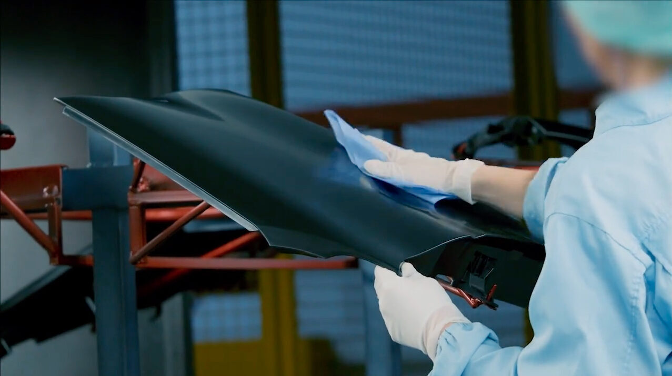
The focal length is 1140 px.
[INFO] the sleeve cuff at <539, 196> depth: 6.0 feet
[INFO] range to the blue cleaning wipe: 6.5 feet
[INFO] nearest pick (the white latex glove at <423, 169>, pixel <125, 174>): the white latex glove at <423, 169>
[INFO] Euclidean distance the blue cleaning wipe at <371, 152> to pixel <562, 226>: 1.7 feet
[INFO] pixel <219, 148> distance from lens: 6.2 feet
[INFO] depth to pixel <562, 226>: 5.0 feet
